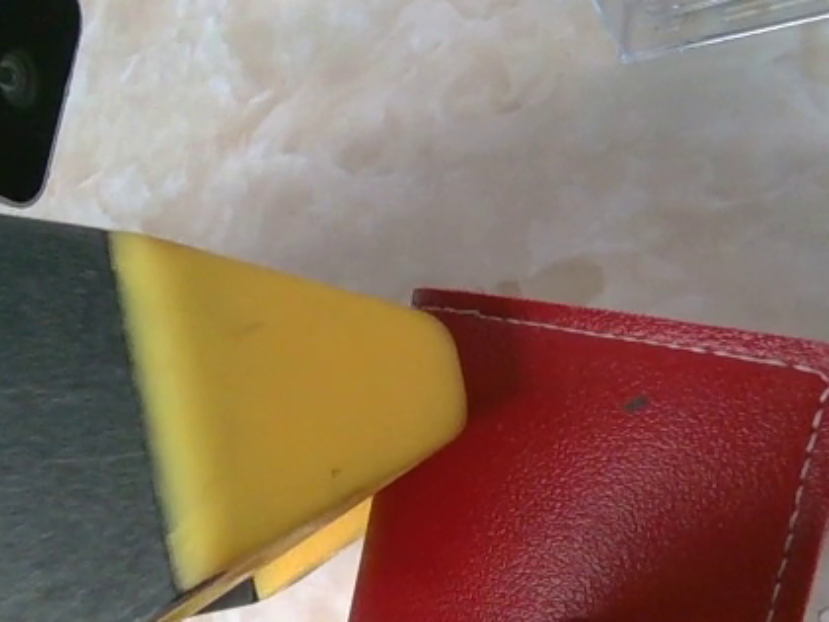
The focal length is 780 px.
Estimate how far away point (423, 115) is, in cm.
29.9
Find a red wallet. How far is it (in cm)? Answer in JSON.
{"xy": [610, 544], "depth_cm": 9.6}
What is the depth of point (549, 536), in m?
0.10
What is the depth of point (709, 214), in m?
0.23
